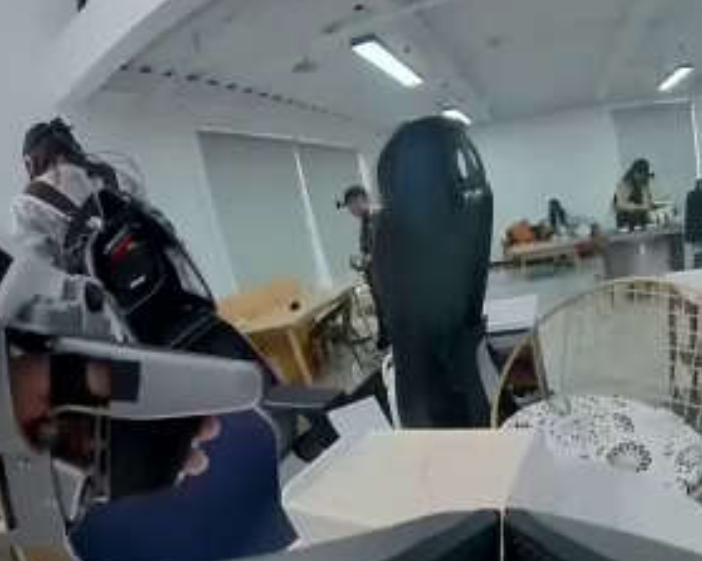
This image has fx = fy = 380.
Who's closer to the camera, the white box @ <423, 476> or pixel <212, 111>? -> The white box @ <423, 476>.
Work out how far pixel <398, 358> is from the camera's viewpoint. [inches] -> 30.2in.
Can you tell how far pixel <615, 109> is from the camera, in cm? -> 465.9cm.
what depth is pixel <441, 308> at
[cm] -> 82.2cm.
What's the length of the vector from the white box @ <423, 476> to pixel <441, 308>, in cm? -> 51.8cm.
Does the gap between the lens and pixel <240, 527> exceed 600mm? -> Yes.
